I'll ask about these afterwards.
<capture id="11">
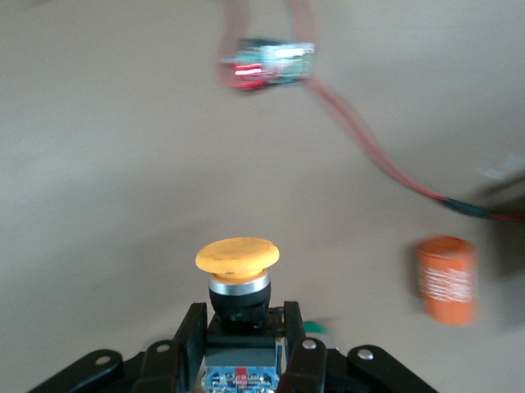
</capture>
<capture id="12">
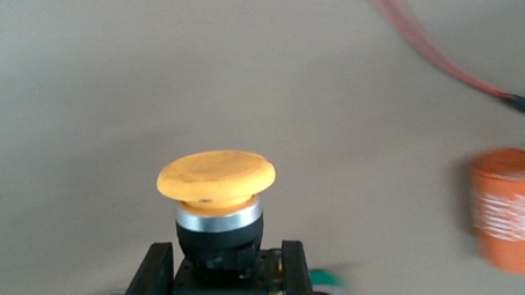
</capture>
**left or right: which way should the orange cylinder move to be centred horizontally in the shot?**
left

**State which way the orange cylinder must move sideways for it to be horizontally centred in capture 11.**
left

